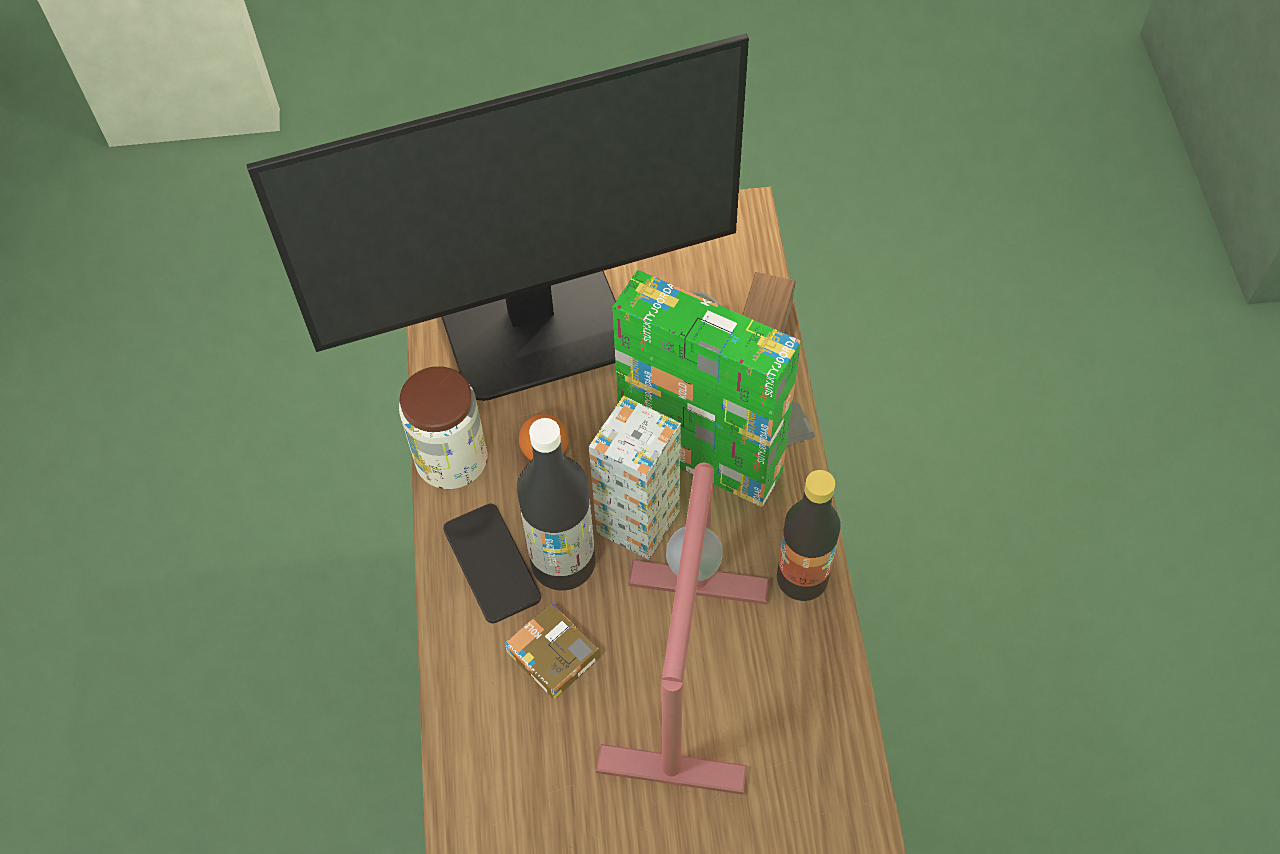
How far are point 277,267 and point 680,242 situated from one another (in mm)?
1227

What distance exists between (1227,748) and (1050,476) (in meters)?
0.529

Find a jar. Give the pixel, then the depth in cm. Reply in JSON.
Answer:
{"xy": [443, 427], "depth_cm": 163.5}

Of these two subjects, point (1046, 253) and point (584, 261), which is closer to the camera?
point (584, 261)

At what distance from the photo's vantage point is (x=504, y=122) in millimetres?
1533

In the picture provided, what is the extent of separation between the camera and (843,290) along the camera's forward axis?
107.79 inches

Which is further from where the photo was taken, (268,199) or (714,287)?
(714,287)

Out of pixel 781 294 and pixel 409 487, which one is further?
pixel 409 487

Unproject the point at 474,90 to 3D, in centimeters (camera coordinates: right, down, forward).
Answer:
(-34.2, -69.6, 301.0)

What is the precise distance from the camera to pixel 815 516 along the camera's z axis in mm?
1524

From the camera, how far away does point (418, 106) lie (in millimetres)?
2990

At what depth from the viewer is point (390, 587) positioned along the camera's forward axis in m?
2.443

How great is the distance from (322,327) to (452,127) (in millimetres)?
335

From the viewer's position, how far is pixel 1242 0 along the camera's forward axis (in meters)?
2.599

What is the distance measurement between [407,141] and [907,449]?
131.4 cm

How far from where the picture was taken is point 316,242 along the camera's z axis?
1.592 meters

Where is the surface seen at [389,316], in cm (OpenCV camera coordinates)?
(-30.0, -13.2, 174.4)

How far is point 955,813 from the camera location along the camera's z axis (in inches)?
87.99
